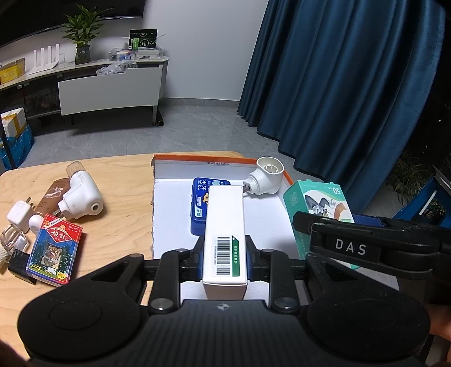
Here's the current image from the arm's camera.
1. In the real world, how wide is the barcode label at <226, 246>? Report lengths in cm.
1.4cm
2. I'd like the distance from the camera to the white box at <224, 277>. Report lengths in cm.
10.5cm
